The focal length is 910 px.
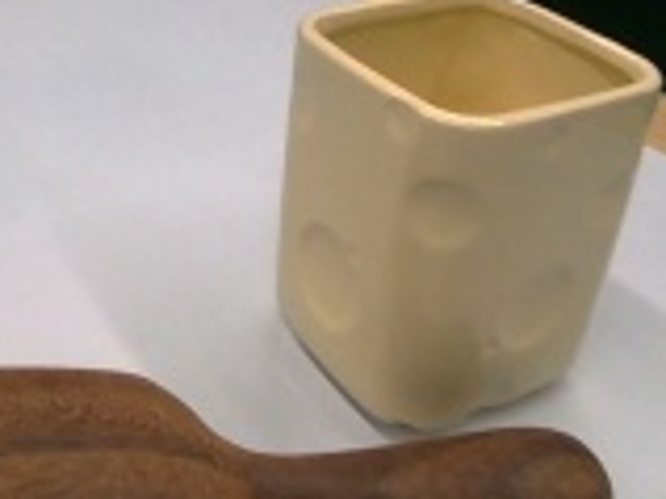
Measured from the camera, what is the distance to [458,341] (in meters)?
0.260

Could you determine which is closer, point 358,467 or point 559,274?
point 358,467

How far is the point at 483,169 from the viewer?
22.7 cm

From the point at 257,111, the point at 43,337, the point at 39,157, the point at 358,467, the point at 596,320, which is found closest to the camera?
the point at 358,467

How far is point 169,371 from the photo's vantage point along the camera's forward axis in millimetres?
297

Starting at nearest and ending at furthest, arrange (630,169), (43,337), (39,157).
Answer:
(630,169) → (43,337) → (39,157)

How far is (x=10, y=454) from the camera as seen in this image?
20.6 centimetres

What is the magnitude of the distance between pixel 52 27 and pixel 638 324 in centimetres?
35.7

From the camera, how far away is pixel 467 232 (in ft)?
0.776

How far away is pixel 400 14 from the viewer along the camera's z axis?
0.285 m

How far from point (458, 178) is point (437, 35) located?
0.289ft

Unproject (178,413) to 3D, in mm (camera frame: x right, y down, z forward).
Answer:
(-40, 42, 236)

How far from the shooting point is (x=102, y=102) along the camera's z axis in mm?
441

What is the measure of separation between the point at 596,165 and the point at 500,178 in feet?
0.112

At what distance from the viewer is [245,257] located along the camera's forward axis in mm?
350

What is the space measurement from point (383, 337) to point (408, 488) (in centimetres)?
4.3

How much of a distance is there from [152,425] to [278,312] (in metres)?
0.105

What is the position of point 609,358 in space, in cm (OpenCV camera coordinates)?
(9.3, 3.6, 32.7)

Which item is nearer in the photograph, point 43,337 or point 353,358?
point 353,358

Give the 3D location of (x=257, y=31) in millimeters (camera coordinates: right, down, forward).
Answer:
(-45, -130, 532)

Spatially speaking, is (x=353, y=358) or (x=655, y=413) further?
(x=655, y=413)

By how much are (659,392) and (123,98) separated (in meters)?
0.276

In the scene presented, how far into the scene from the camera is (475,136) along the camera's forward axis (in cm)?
22.1
